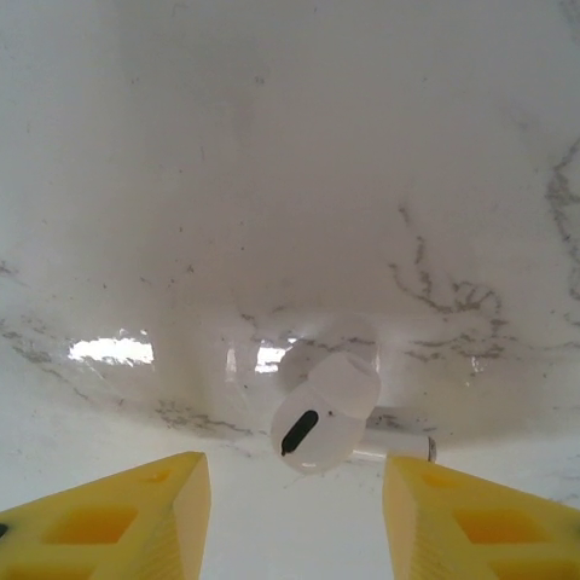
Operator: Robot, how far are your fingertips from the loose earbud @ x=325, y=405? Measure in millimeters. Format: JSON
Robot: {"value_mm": 17}
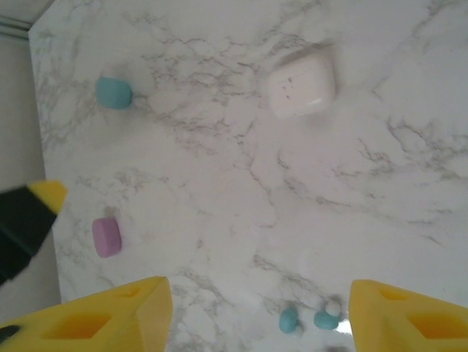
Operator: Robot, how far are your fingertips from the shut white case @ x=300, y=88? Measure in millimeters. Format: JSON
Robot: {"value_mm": 191}
